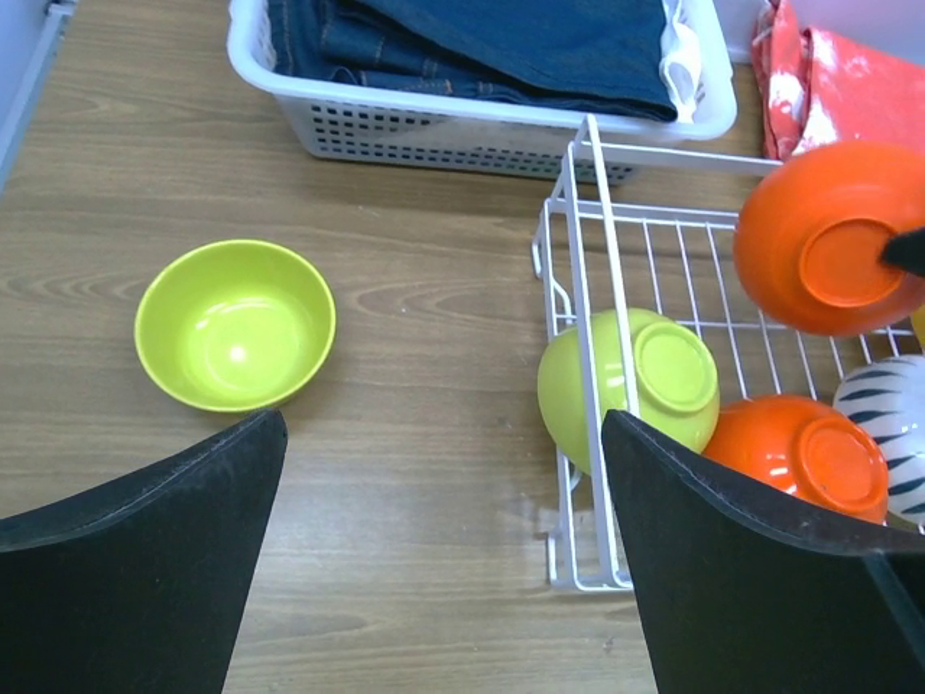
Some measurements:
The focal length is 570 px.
- what sideways direction should the lime green bowl at pixel 236,321 move in to be centred in the image horizontally?
= right
- Need to move the gripper toward the dish rack at pixel 593,239 — which way sideways should it go?
= right
- Does the gripper undershoot the dish rack at pixel 593,239 with its fingertips when it advances 50 centimetres in its pointing direction? Yes or no?
= No
